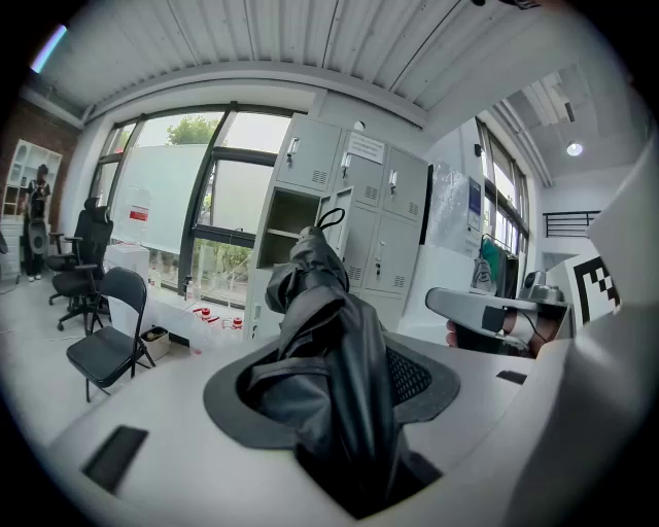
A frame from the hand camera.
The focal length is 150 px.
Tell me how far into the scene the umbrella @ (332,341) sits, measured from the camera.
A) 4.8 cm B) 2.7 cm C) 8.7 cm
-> C)
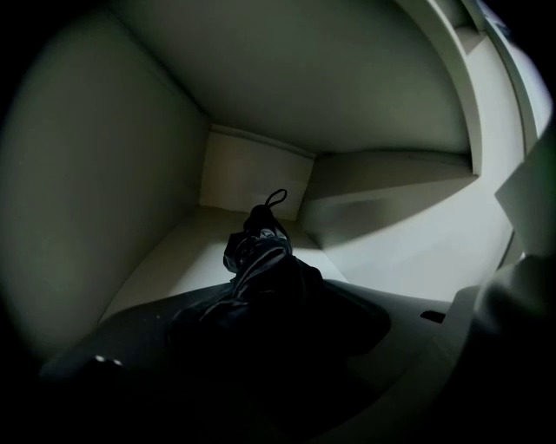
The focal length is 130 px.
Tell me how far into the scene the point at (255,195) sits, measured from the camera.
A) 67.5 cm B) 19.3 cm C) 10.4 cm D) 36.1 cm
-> D)
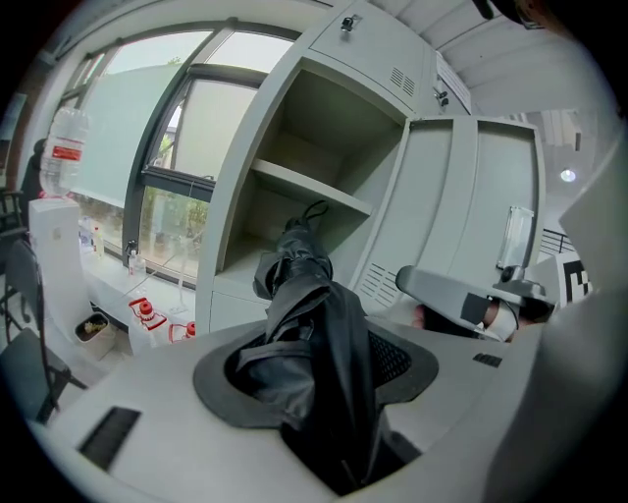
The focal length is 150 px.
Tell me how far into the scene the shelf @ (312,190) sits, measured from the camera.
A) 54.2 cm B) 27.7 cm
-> B)
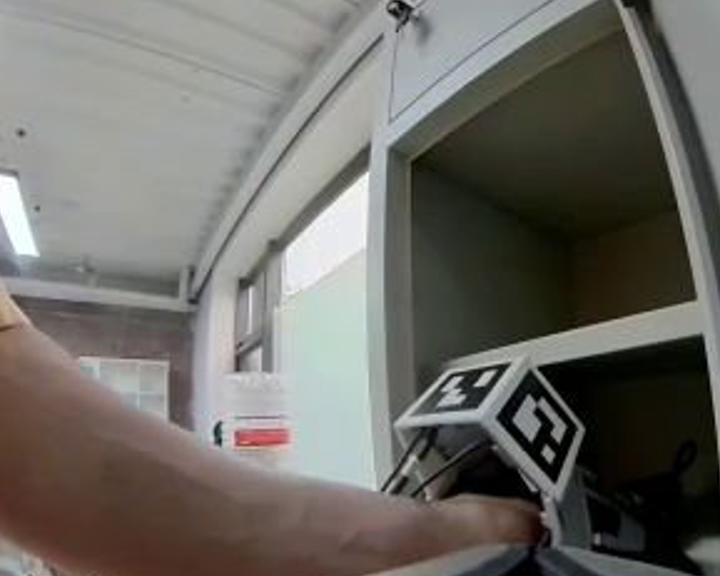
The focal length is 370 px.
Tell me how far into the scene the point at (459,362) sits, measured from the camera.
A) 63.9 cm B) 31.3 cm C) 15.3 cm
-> B)
